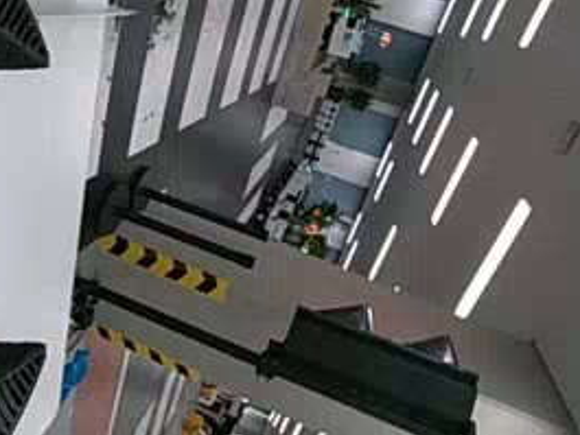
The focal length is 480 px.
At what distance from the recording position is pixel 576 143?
12.310ft

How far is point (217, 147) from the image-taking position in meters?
4.650

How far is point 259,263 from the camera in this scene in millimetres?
3077

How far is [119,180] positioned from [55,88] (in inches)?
87.35

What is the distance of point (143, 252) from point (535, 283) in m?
2.689

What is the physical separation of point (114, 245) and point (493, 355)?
232.3cm

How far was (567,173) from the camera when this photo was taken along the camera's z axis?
370.1cm

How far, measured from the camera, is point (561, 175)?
377.6 cm

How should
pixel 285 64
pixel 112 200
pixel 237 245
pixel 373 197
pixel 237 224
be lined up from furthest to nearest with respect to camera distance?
pixel 373 197, pixel 285 64, pixel 237 245, pixel 237 224, pixel 112 200

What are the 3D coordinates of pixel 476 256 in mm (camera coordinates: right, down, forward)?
(1746, 372, 4804)

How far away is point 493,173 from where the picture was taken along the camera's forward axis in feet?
17.166

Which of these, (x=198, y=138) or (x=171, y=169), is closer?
(x=171, y=169)

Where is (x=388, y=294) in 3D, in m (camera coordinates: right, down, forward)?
(0.628, 0.500, 3.232)

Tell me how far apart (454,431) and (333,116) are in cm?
1405.3

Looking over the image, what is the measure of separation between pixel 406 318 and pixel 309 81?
5.599m

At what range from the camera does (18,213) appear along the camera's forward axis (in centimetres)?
55.6

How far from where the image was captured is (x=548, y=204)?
3.804m

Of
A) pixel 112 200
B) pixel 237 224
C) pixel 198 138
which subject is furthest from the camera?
pixel 198 138

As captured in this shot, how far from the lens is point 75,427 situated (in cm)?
334.4

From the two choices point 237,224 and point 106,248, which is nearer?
point 106,248

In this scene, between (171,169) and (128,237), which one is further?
(171,169)

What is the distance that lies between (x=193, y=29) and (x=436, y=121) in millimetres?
7266

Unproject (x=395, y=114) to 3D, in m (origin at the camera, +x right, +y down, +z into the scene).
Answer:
(3.193, -3.210, 15.213)
